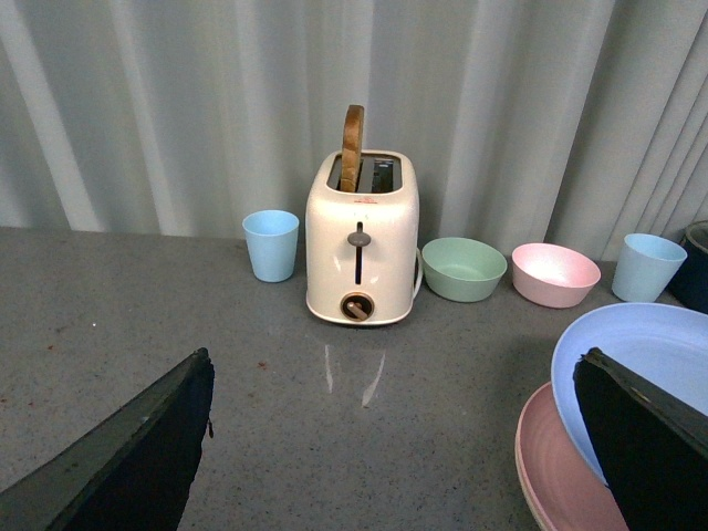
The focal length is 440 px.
> Which way, and how far, should the hand shift sideways to be centered on the blue plate at (657, 340)?
A. 10.8 in to the right B. 10.8 in to the left
A
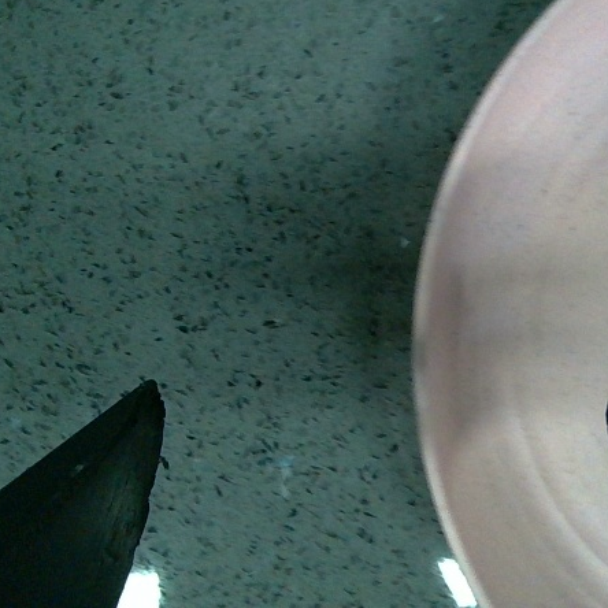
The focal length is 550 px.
> Which way, and how far, should the hand shift sideways to be centered on the beige plate at (601, 245)?
A. 2.4 in to the right B. 2.4 in to the left
A
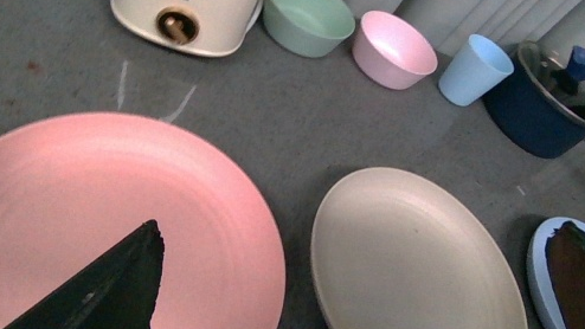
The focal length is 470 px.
> Which way, and how far, should the hand shift sideways to be centered on the beige plate at (419, 296)?
A. 3.4 in to the right B. 3.4 in to the left
A
